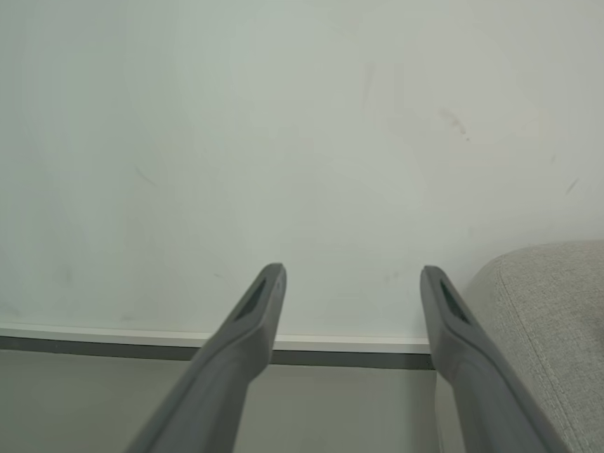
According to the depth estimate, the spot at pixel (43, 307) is 699 millimetres from the camera.
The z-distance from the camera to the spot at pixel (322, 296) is 562 millimetres.
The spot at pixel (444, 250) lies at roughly 479 millimetres from the camera.
